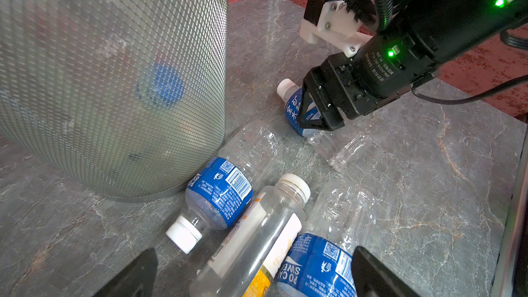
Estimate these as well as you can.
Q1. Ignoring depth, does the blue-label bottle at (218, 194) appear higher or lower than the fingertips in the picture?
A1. Higher.

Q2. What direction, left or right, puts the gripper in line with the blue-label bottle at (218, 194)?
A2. Left.

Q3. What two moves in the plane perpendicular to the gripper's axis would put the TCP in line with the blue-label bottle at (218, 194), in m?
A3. 0.033 meters left, then 0.039 meters down.

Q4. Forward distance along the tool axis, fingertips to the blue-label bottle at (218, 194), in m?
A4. ~0.094 meters.

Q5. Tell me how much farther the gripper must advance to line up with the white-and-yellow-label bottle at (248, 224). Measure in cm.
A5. ~7.8 centimeters.

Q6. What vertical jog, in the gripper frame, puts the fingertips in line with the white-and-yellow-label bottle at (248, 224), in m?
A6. 0.062 meters down.

